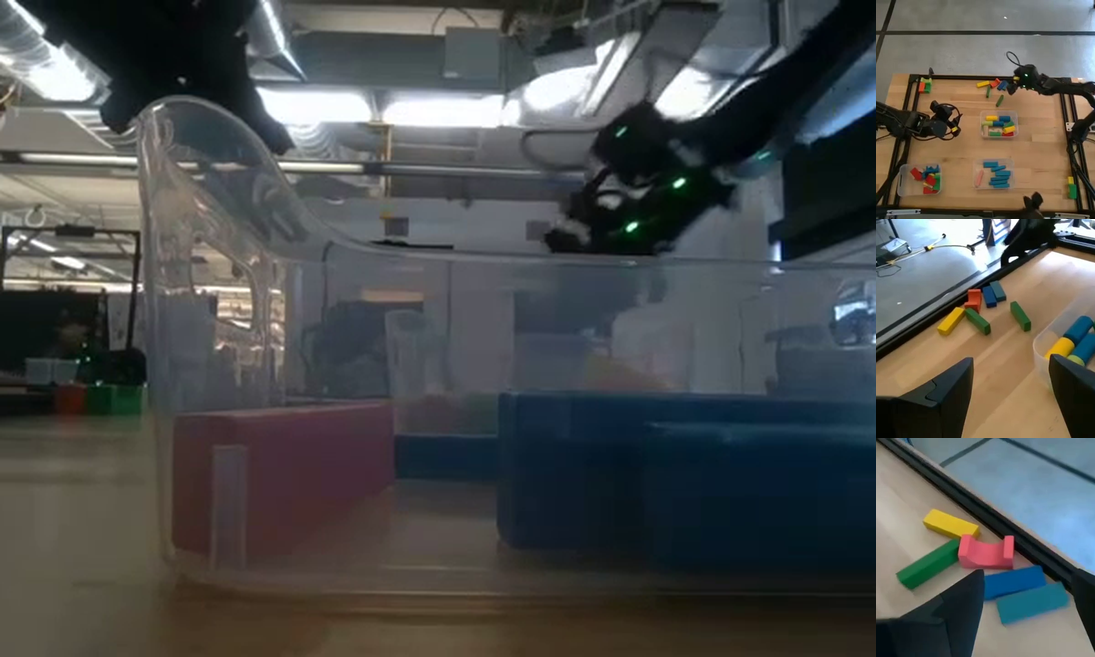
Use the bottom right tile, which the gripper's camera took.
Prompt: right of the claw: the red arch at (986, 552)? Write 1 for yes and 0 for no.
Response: 0

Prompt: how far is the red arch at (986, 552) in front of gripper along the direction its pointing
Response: Approx. 0.126 metres.

